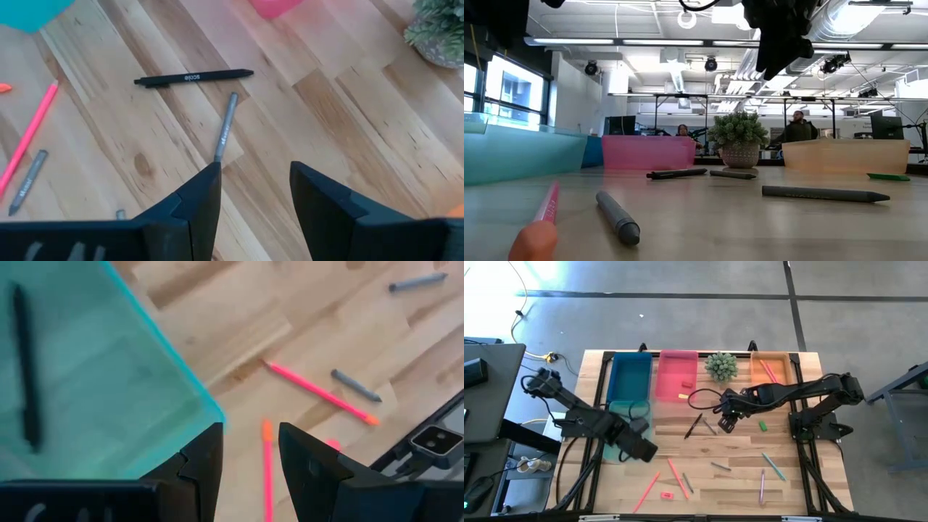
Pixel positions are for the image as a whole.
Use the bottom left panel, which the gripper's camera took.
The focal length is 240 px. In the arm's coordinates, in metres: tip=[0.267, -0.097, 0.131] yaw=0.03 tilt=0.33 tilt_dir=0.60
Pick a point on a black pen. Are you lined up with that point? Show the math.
Black pen: at (26, 369)
Going straight down, the gripper lands at: (205, 388)
Error right in the image ~ -0.156 m
Error up in the image ~ 0.025 m
Image right, in the arm's axes = (cos(yaw), sin(yaw)) = (cos(0.03), sin(0.03)) = (1.000, 0.030)
Image up, in the arm's axes = (-sin(yaw), cos(yaw)) = (-0.030, 1.000)
Move = error right * image right + error up * image up = -0.156 * (1.000, 0.030) + 0.025 * (-0.030, 1.000) = (-0.157, 0.020) m
New position = tip + move = (0.267, -0.097) + (-0.157, 0.020) = (0.110, -0.077) m
Length of the move = sqrt((-0.157)**2 + 0.020**2) = 0.158 m
Lined up (within 0.02 m)? 0.158 >= 0.02, so no
